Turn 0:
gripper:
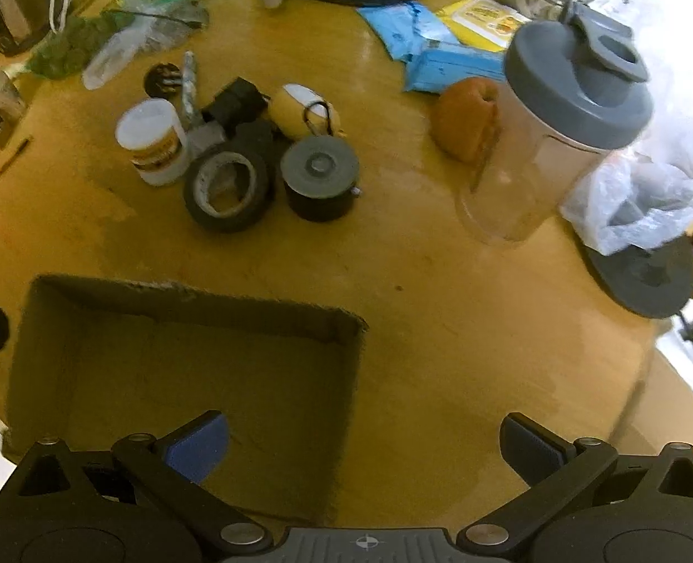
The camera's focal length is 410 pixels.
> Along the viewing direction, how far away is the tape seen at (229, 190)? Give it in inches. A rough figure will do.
13
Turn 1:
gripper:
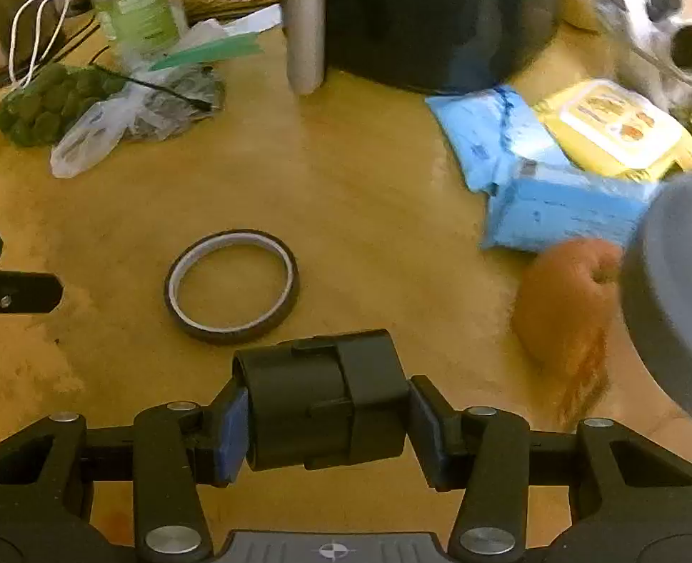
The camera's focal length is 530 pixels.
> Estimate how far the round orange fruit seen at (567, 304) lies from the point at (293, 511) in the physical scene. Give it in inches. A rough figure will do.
7
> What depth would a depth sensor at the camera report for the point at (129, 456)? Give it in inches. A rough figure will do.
4
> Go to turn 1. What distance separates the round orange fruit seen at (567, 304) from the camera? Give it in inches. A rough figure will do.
10
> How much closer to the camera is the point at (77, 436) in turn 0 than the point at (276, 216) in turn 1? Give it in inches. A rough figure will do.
5
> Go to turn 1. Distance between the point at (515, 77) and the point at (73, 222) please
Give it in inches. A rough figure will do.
16
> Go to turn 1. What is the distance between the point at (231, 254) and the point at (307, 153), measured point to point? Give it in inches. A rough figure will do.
4
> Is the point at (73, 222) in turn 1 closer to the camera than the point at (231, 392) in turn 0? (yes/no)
No
